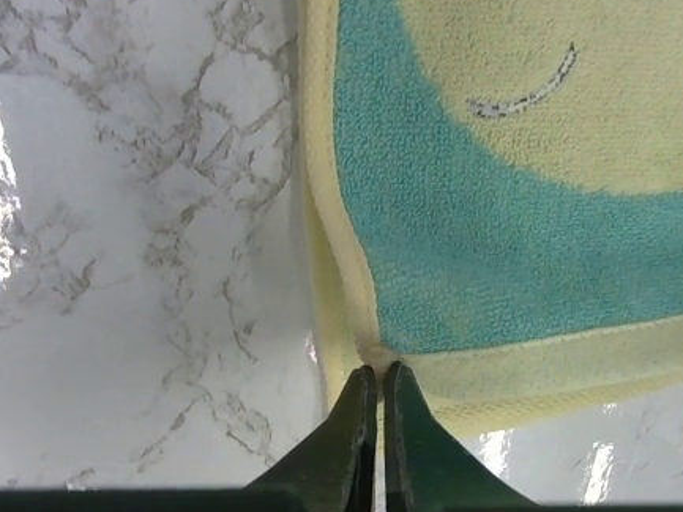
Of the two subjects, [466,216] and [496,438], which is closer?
[466,216]

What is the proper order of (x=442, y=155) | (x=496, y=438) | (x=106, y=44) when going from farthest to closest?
(x=496, y=438)
(x=442, y=155)
(x=106, y=44)

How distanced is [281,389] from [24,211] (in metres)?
0.075

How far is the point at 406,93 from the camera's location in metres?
0.145

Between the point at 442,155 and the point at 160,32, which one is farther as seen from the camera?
the point at 442,155

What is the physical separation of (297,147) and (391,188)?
0.080 feet

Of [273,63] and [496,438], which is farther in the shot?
[496,438]

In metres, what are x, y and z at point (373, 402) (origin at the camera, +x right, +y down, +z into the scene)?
(0.006, 0.029, 0.119)

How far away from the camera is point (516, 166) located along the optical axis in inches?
6.29

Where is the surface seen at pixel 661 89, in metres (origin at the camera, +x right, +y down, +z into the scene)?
(0.087, -0.045, 0.165)

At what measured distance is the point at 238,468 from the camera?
0.173 meters

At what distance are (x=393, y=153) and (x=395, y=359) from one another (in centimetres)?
5.3

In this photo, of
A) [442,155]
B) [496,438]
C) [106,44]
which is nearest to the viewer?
[106,44]

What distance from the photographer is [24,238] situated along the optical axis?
135 mm

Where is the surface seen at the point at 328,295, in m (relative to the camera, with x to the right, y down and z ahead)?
(-0.003, 0.010, 0.160)

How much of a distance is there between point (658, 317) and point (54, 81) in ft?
0.574

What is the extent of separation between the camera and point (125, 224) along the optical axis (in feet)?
0.461

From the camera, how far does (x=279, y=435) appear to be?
0.173 m

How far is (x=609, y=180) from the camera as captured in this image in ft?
0.554

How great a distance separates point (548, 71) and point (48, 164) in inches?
4.58

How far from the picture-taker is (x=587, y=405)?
18.5 centimetres

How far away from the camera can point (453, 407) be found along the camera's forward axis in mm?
167

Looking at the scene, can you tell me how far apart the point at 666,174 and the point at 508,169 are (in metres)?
0.053
